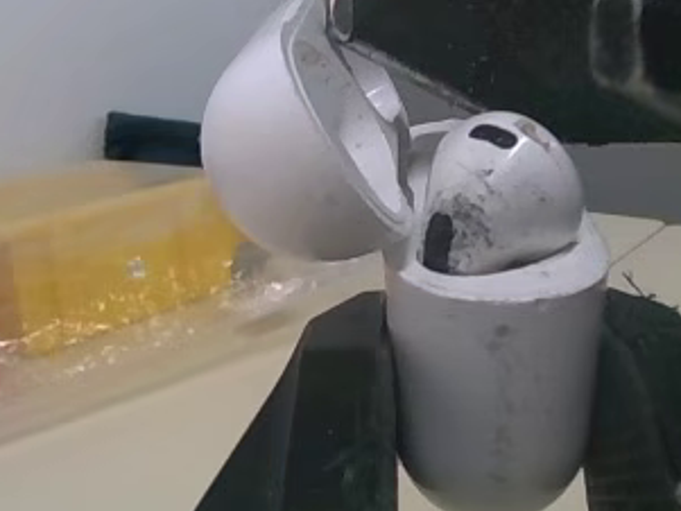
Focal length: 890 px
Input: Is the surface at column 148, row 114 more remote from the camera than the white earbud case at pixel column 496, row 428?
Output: Yep.
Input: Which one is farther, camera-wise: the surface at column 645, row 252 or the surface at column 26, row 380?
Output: The surface at column 645, row 252 is more distant.
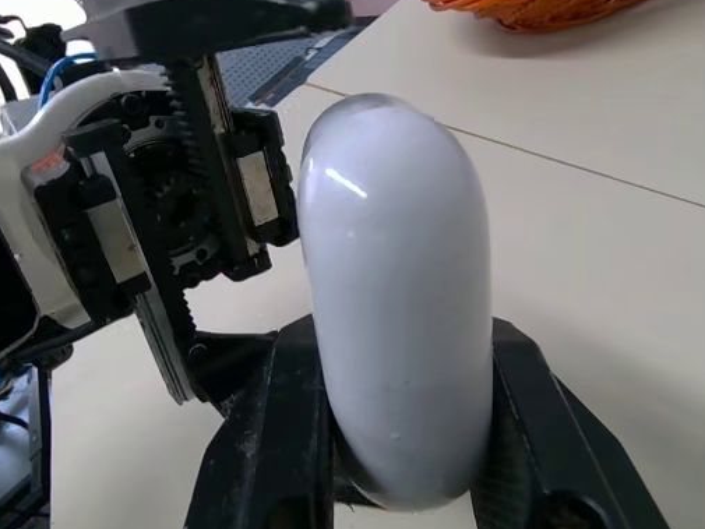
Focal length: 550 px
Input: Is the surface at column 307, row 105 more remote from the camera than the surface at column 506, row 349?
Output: Yep.
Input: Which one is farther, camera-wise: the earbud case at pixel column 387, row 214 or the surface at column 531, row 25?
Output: The surface at column 531, row 25 is more distant.
